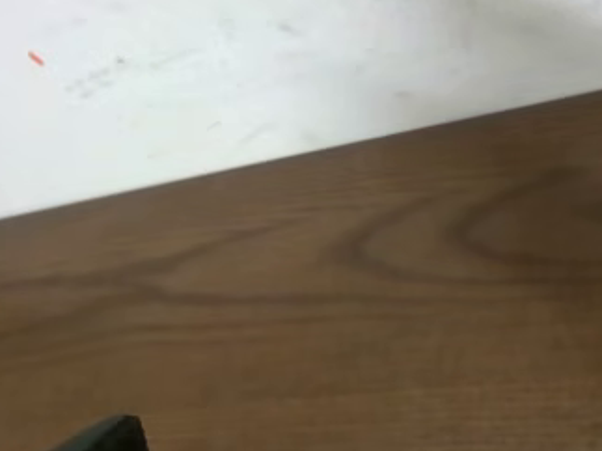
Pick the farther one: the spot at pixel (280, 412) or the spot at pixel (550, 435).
the spot at pixel (280, 412)
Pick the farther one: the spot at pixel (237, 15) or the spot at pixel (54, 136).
the spot at pixel (54, 136)
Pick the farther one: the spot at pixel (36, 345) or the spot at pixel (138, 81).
the spot at pixel (36, 345)
